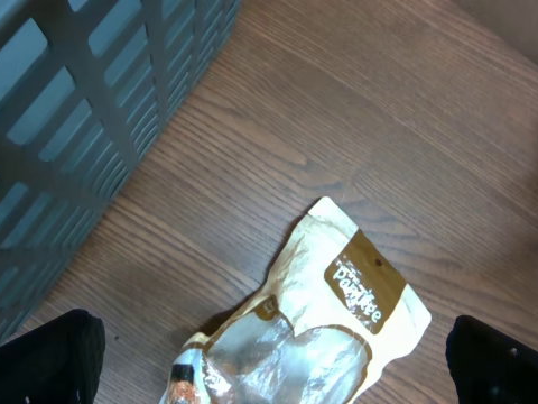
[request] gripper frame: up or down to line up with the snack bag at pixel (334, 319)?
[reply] Down
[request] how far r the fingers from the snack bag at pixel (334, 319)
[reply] Roughly 0.213 m
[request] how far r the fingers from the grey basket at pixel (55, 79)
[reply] Roughly 0.097 m
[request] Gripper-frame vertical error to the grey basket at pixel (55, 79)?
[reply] Up: 0.058 m
